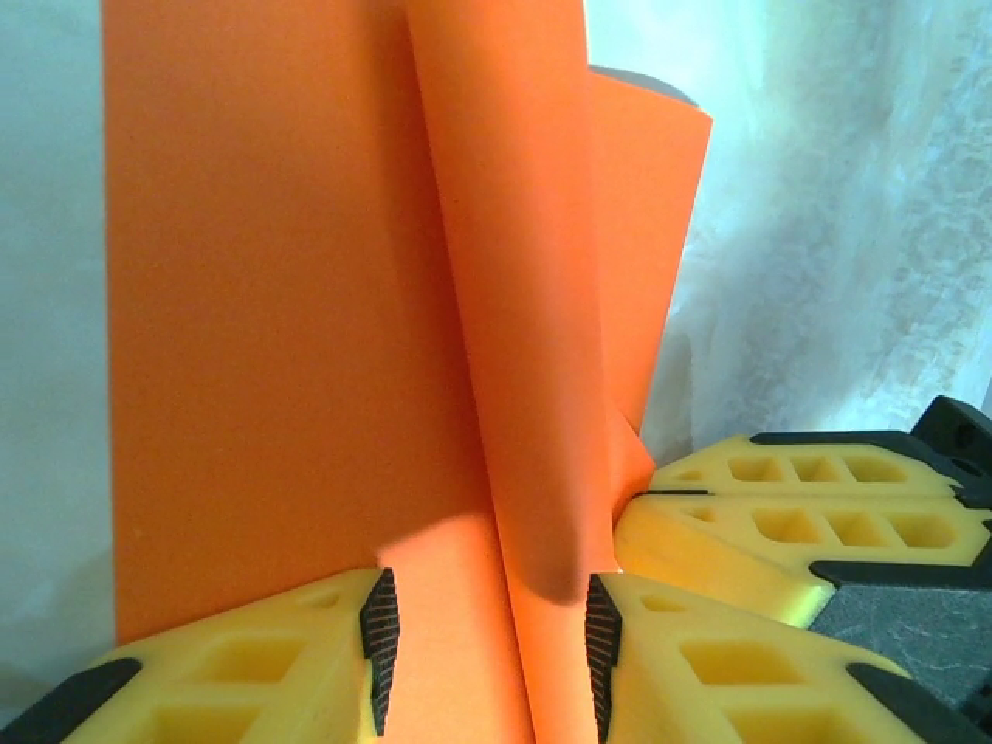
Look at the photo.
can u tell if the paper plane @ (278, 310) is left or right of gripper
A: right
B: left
B
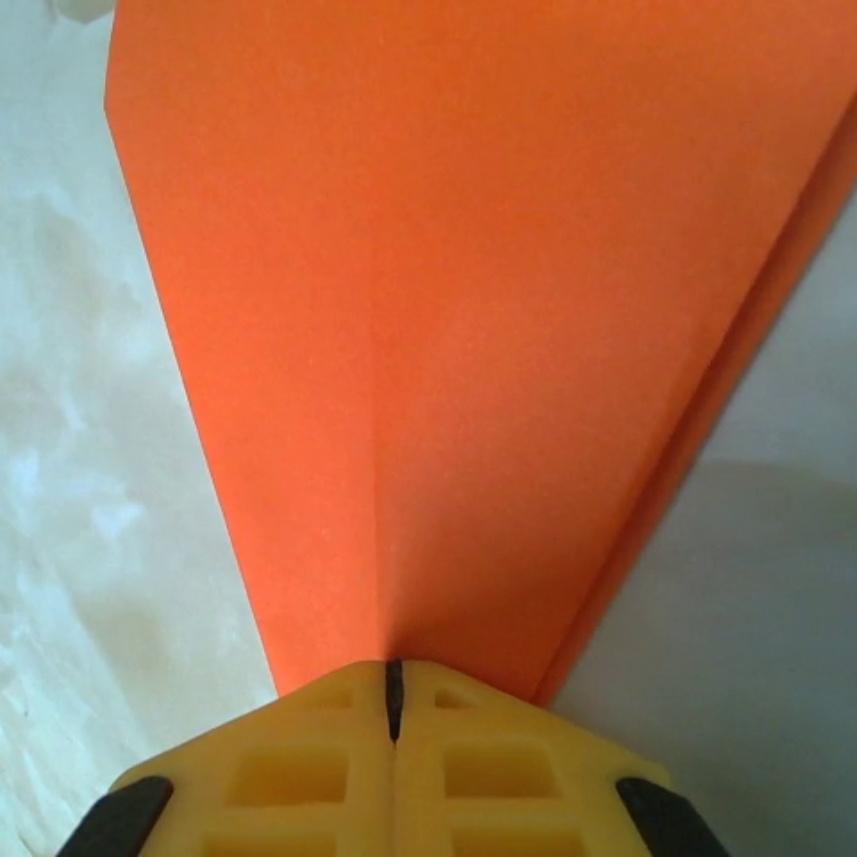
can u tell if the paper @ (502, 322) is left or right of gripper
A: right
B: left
A
